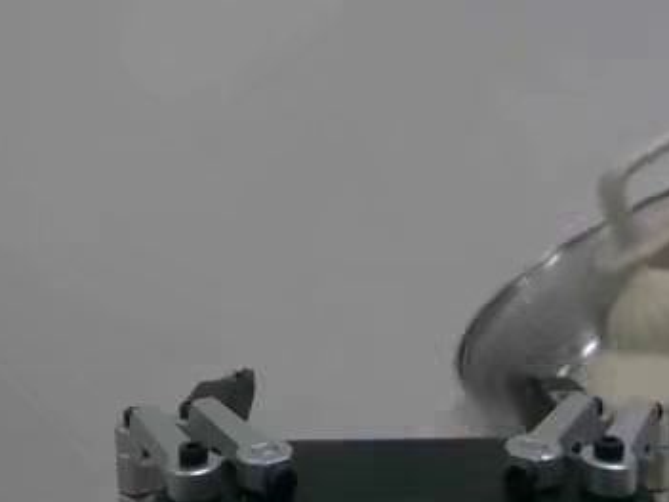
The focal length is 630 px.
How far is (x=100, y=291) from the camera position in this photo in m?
0.571

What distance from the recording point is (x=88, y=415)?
58.0 cm

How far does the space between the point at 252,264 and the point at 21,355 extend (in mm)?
222

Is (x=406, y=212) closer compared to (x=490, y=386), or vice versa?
(x=490, y=386)

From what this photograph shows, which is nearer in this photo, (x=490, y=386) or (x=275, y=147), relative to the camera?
(x=490, y=386)

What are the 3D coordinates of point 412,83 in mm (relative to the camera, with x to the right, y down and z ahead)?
(73, -156, 576)

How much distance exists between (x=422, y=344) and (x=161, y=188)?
283 mm

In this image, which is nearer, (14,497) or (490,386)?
(490,386)

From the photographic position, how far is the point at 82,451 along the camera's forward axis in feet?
1.912

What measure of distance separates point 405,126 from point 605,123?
196 mm

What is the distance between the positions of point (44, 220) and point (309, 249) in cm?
23.7

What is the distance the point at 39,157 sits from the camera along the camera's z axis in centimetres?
55.5

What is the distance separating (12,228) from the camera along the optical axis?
559mm

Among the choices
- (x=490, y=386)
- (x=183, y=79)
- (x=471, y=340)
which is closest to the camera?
(x=490, y=386)

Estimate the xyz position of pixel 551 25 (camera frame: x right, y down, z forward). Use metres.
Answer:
(0.206, -0.213, 0.581)

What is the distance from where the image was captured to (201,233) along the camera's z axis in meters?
0.573

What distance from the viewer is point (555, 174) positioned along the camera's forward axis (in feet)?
1.951

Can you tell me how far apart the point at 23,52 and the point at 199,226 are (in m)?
0.214

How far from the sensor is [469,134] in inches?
23.02

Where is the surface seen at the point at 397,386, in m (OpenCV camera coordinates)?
(0.061, 0.128, 0.601)

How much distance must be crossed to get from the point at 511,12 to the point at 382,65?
0.134m

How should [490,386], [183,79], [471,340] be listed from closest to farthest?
[490,386] → [471,340] → [183,79]

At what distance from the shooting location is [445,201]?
58.9 centimetres
